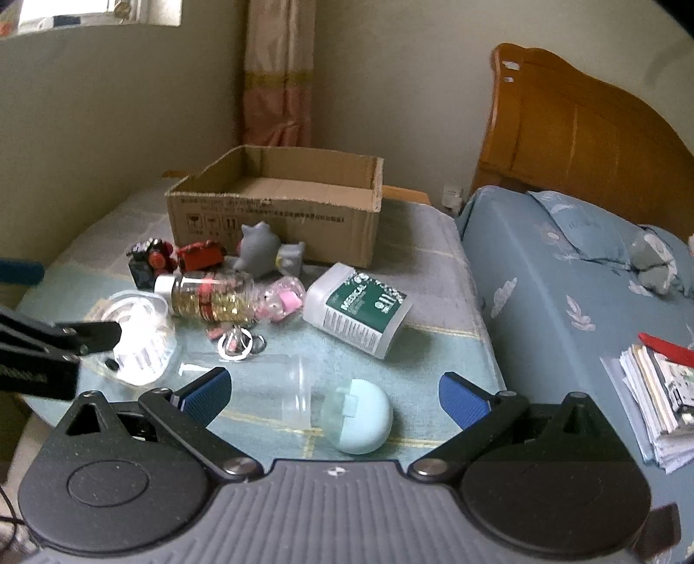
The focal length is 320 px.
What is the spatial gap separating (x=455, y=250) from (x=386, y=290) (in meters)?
0.220

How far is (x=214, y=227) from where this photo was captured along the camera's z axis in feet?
1.167

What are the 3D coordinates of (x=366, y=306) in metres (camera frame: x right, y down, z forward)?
(0.026, 0.008, 0.270)

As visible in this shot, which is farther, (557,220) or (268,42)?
(557,220)

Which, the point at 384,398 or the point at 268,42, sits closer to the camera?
the point at 384,398

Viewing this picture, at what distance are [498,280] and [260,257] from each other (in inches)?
28.63

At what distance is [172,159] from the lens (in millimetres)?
696

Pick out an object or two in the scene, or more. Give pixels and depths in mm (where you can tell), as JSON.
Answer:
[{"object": "mint-green case", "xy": [359, 414], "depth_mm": 215}, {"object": "clear cup", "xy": [277, 382]}]

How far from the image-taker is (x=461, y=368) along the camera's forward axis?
282mm

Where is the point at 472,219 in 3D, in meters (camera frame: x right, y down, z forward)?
(0.516, -0.291, 1.118)

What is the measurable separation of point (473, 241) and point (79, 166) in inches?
45.32

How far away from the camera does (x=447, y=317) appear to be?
0.334 metres

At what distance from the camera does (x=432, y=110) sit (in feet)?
3.712

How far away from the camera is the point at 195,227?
0.358m

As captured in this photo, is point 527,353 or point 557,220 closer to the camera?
point 527,353

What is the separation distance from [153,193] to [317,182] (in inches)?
12.10

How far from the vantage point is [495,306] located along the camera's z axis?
0.808 metres

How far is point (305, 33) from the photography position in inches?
31.25
